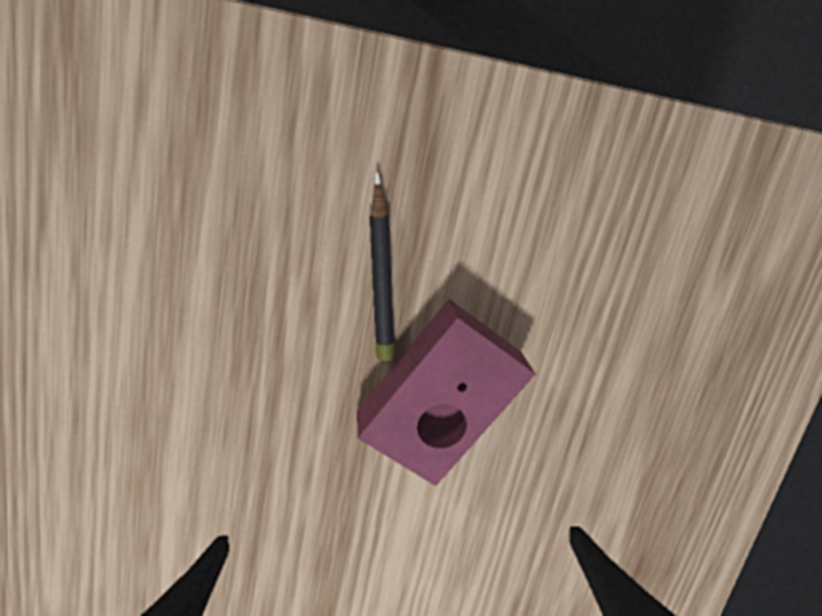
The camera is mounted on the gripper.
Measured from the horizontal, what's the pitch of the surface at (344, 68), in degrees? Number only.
0
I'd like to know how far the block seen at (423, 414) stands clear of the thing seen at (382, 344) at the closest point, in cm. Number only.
0.7
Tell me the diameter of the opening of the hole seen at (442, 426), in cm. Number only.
4.0
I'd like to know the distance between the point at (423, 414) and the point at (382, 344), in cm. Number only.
7.0
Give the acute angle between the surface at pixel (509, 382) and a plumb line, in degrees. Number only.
90
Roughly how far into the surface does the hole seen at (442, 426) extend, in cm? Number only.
2.4
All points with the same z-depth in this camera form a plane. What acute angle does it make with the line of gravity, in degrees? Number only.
70
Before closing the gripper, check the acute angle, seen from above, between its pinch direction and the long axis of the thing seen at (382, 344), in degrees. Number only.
89
